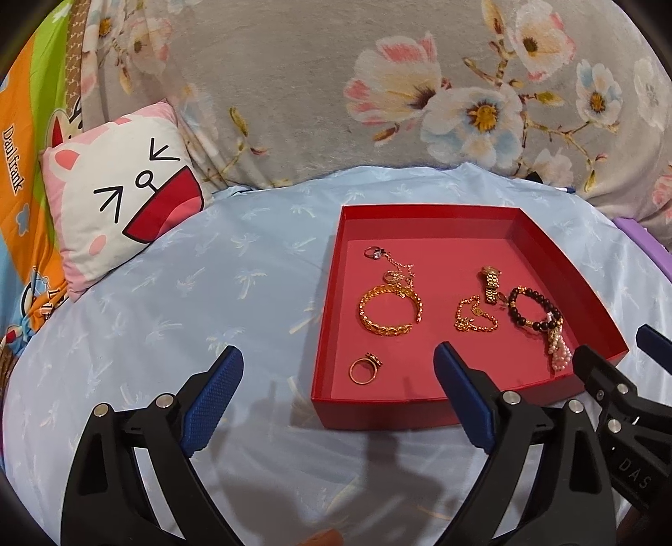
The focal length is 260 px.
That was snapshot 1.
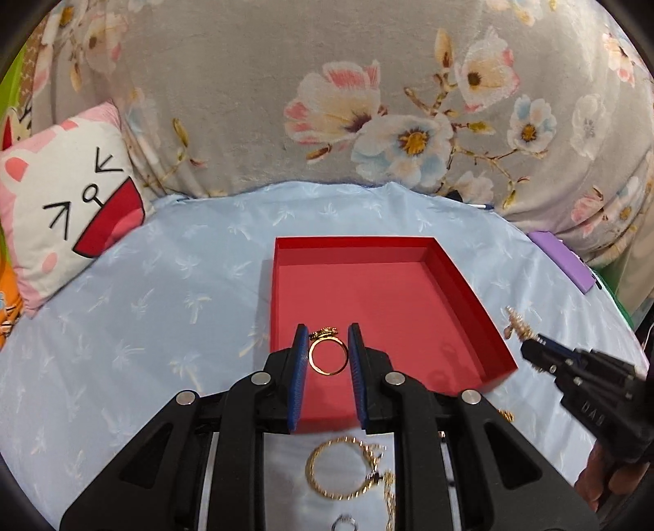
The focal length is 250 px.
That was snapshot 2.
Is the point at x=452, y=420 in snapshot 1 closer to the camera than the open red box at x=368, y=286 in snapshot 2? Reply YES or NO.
YES.
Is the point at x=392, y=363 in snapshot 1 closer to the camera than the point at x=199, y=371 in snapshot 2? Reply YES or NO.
YES.
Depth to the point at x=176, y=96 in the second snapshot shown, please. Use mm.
335 millimeters.
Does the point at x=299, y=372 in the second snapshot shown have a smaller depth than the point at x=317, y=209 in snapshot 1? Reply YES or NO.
YES.
